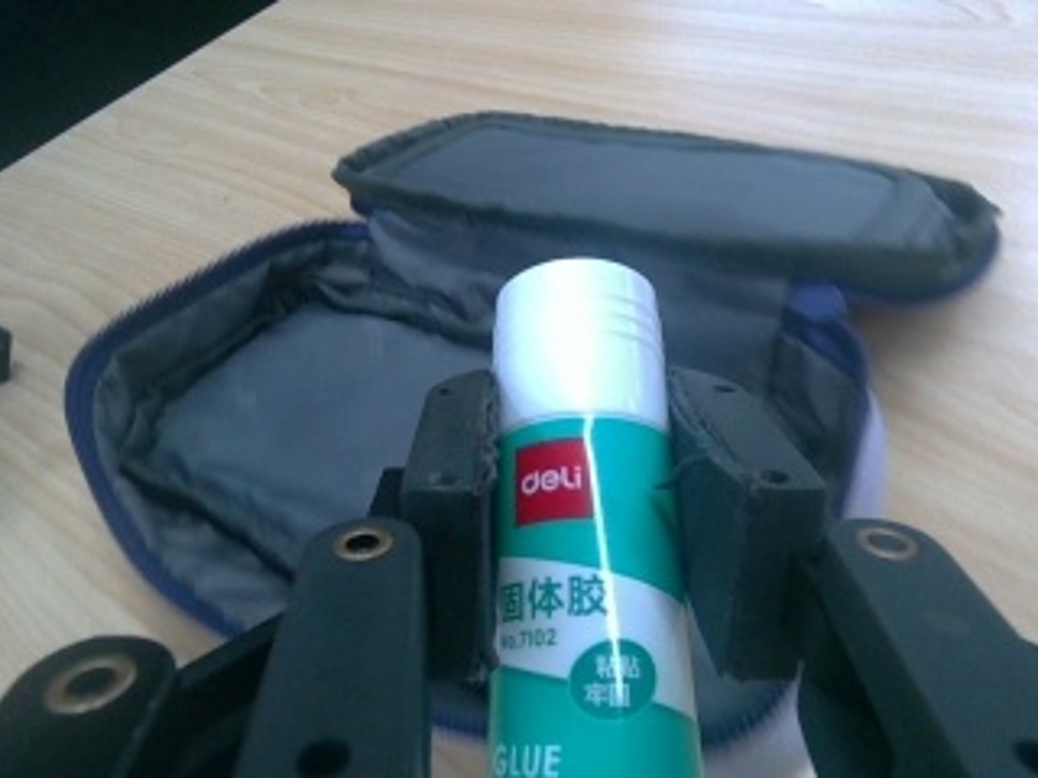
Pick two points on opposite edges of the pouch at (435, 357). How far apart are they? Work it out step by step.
Real size ≈ 25.1 cm
Opposite edges: (69, 426), (993, 253)
Apparent size = sqrt((993 - 69)^2 + (426 - 253)^2) = 940 px
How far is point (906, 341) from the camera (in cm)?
21.2
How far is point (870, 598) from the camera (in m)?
0.061
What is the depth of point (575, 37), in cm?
38.4
